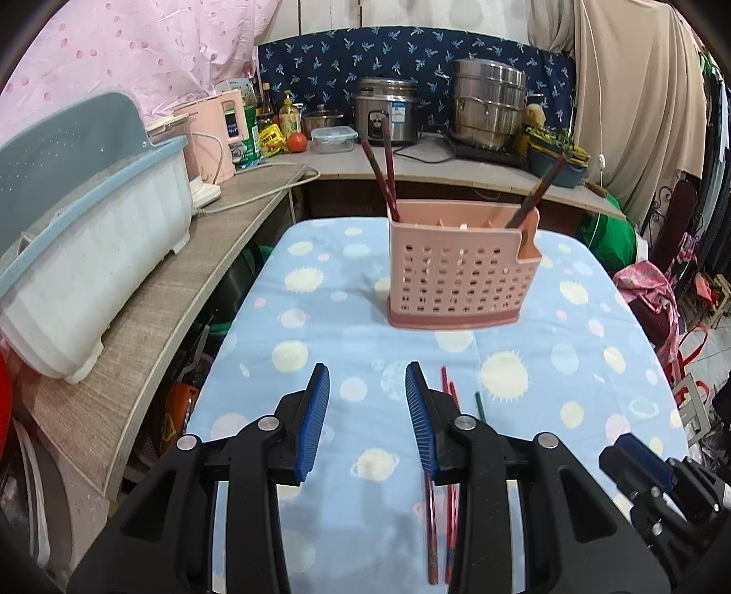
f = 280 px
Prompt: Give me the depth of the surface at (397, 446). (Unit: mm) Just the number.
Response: 244

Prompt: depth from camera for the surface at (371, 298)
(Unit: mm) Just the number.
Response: 396

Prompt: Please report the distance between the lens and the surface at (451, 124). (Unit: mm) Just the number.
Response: 848

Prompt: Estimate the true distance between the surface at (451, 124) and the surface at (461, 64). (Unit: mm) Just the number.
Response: 245

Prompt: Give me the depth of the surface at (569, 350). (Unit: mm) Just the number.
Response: 303

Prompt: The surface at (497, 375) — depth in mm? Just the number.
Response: 291

